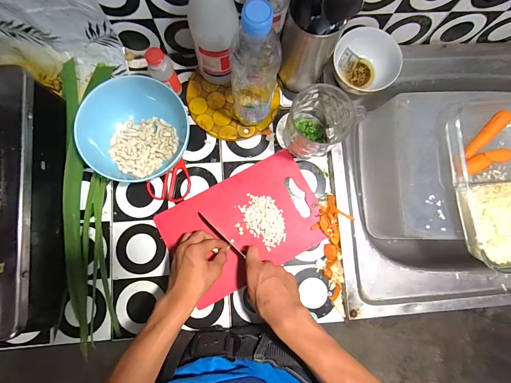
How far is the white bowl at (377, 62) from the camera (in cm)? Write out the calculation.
Edge pixels: (332, 60), (402, 60)
Actual size: about 12.4 cm
Size in the image = 402 - 332 = 70 px
Focal length: about 270 px
Depth = focal length * actual size / size in the image = 270 * 12.4 / 70 = 47.8 cm
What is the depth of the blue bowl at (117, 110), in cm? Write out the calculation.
Edge pixels: (73, 128), (189, 128)
Actual size: about 19.7 cm
Size in the image = 189 - 73 = 116 px
Depth = focal length * actual size / size in the image = 270 * 19.7 / 116 = 45.9 cm
